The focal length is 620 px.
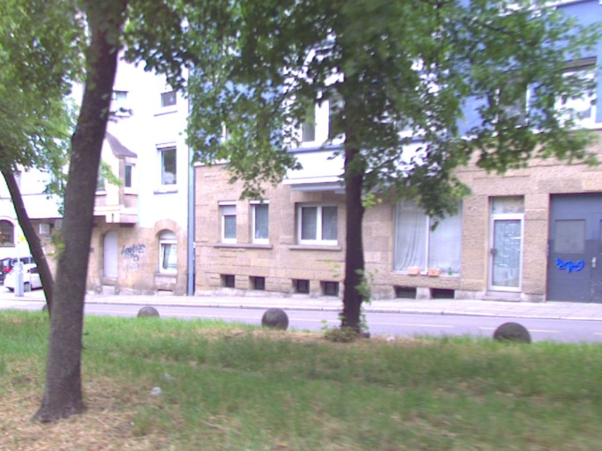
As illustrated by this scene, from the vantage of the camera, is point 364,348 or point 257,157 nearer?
point 364,348

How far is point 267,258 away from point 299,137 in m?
13.5

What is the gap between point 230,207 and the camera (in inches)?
954

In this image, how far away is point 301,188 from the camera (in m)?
21.0

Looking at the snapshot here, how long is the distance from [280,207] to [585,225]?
32.2 ft

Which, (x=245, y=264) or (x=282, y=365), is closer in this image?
(x=282, y=365)

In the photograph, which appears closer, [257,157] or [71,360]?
[71,360]

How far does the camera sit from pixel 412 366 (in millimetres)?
6467

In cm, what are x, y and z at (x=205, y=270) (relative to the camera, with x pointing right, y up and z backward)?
(-384, -175, -2470)

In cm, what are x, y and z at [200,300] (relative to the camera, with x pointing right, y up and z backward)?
(-381, -275, -2318)

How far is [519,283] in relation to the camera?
18.0 meters

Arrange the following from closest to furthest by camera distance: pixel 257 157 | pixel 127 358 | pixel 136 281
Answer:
pixel 127 358
pixel 257 157
pixel 136 281

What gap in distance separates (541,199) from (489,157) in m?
10.5

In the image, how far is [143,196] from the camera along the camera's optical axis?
27.0m

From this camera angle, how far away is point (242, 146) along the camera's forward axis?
405 inches

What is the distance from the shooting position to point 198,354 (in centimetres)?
782

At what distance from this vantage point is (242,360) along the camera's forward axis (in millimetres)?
7387

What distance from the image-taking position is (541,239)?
57.0ft

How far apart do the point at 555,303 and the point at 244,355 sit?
39.1ft

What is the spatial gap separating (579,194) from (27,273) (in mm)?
29253

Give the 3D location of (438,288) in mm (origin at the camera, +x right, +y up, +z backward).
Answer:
(4039, -1830, -19061)

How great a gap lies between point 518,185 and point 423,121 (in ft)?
39.6

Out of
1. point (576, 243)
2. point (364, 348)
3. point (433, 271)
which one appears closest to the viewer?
point (364, 348)
